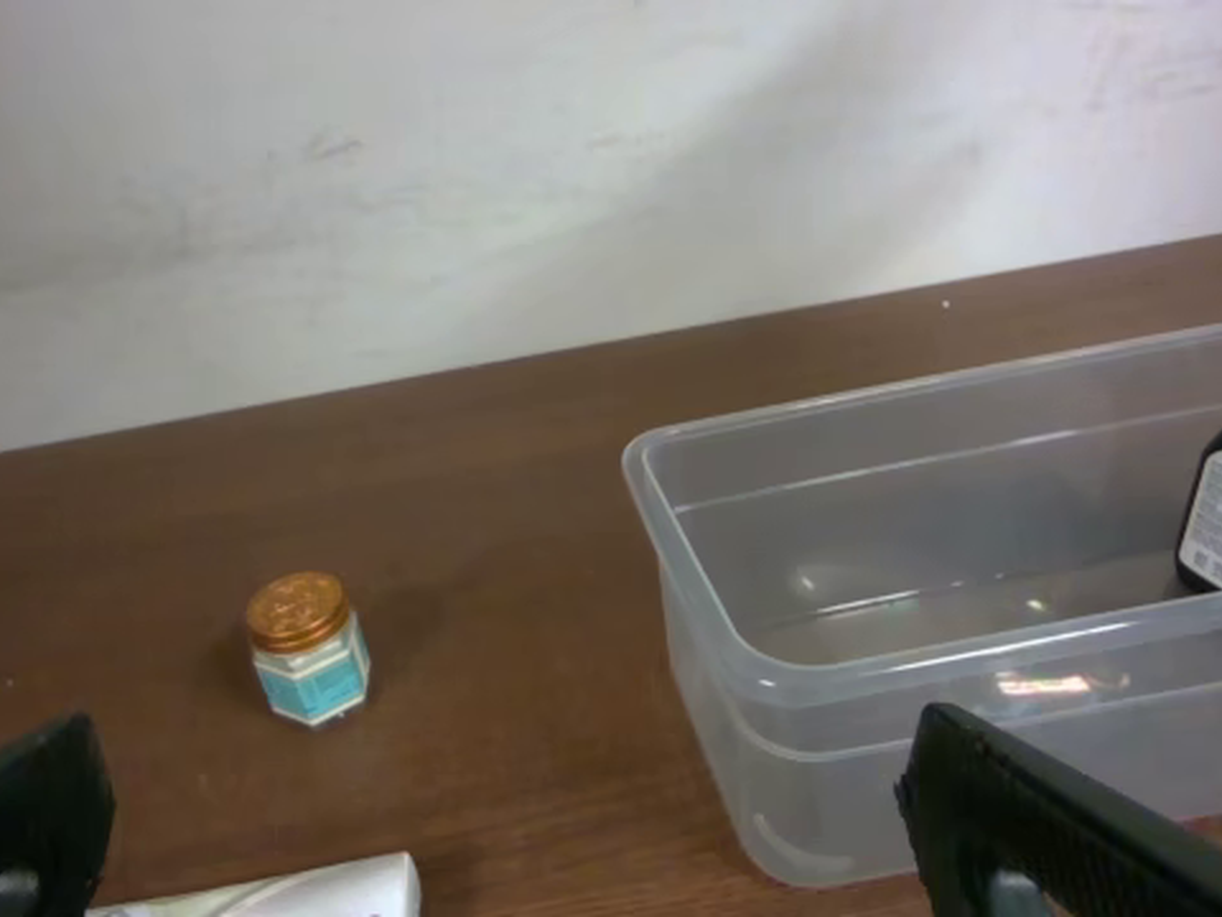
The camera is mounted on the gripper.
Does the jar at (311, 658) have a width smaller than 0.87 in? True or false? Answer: false
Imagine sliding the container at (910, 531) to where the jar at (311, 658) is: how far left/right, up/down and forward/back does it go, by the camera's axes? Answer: left: 9.3 in / down: 1.8 in / back: 0.7 in
